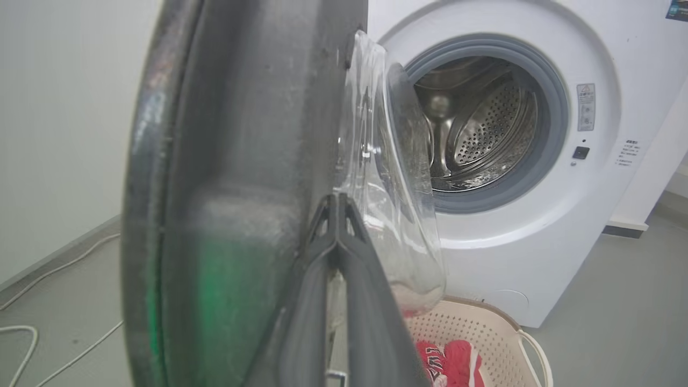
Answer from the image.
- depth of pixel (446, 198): 0.58 m
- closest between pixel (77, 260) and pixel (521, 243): pixel (521, 243)
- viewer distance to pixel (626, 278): 0.86 m
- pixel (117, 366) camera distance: 0.54 m
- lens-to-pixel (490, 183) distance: 0.57 m
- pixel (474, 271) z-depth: 0.61 m
